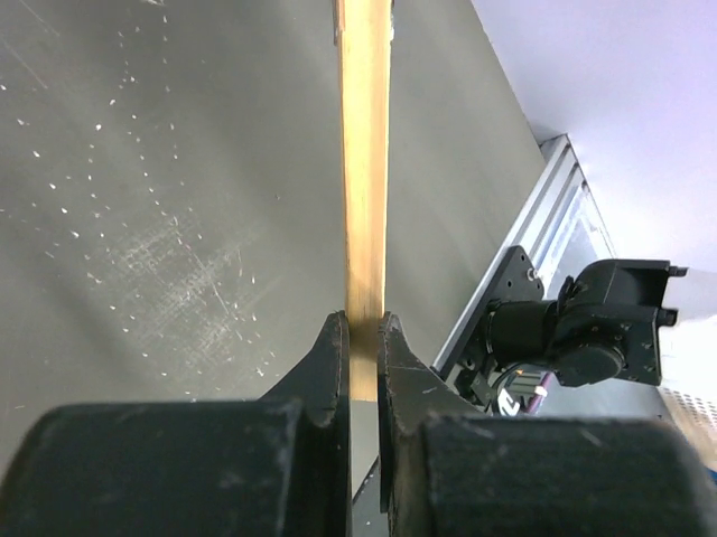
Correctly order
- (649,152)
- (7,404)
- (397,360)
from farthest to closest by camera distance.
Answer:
(649,152)
(7,404)
(397,360)

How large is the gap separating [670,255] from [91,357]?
2.280 ft

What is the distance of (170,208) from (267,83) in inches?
4.25

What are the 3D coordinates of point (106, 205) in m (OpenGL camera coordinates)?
(-0.127, 0.032, -0.215)

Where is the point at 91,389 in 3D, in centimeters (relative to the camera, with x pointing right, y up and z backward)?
(-12.8, -5.7, -20.3)

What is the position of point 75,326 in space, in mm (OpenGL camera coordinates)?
(-134, -27, -202)

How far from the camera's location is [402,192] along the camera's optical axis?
0.359 meters

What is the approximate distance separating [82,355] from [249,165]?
13.8cm

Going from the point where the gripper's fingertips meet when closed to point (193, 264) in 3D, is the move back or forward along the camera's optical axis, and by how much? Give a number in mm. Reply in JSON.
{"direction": "forward", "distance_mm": 91}

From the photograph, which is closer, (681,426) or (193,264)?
(193,264)

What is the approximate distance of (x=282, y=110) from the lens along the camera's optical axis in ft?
0.946

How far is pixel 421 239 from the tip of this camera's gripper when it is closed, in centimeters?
22.8

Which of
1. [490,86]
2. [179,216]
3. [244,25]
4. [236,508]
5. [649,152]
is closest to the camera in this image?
[236,508]

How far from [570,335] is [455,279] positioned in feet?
0.358

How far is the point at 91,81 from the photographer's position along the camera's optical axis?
215mm

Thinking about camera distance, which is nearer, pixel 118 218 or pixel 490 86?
pixel 118 218

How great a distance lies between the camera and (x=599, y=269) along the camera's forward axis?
1.105 ft

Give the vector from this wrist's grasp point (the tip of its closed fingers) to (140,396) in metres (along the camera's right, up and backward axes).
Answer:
(-0.113, -0.045, -0.068)

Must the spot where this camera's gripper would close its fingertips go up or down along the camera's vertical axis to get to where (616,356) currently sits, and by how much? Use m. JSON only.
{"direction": "down", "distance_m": 0.040}

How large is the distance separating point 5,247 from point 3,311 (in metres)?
0.028

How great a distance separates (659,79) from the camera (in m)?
0.476

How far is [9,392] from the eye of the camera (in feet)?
0.604

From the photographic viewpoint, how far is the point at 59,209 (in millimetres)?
202

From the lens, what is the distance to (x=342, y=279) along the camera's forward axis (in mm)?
308

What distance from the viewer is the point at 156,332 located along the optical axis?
22.4 centimetres

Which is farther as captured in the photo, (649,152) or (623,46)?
(649,152)

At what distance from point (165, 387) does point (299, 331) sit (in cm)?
8.6
